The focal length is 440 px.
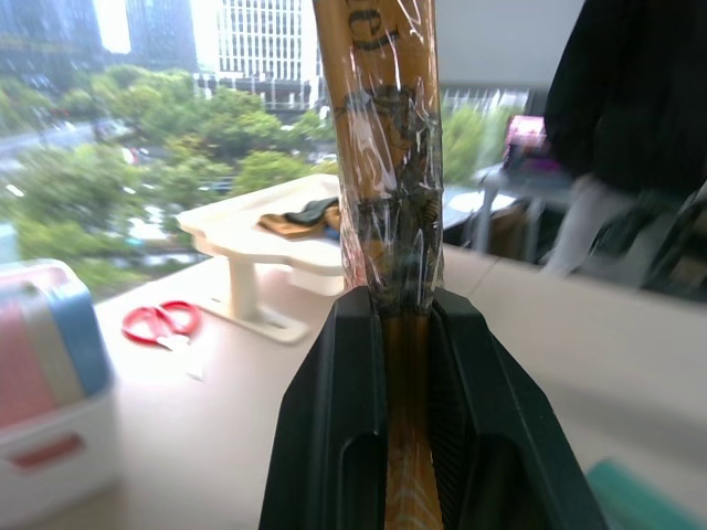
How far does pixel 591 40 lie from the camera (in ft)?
2.838

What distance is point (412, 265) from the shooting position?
0.272ft

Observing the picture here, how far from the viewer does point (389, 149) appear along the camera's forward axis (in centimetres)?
8.2

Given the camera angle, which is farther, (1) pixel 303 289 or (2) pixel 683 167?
(2) pixel 683 167

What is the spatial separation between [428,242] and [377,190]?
0.014 metres

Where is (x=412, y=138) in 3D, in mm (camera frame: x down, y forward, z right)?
(-24, 82, 11)

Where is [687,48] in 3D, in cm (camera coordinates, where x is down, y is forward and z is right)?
(-41.5, 81.3, 63.2)

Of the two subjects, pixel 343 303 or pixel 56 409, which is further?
pixel 56 409

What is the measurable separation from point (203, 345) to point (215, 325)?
1.56 inches

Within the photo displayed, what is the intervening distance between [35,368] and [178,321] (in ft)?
0.778

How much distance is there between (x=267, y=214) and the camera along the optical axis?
56.3cm

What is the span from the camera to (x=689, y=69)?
819 mm

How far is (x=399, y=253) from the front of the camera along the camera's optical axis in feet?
0.271

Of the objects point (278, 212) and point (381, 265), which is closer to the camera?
point (381, 265)

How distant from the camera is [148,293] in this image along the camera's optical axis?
1.809 feet

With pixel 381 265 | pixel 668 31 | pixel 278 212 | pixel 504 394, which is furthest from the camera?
pixel 668 31

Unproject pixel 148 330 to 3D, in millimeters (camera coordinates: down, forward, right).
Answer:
(71, 482, -227)

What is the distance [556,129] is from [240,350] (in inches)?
33.84

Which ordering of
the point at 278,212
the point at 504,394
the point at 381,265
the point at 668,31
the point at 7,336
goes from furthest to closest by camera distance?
the point at 668,31 → the point at 278,212 → the point at 7,336 → the point at 381,265 → the point at 504,394

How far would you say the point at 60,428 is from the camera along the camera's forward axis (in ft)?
0.924

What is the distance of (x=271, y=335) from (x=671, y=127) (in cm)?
89.1

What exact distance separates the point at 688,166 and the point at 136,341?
1047 millimetres

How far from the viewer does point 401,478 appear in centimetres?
8.5
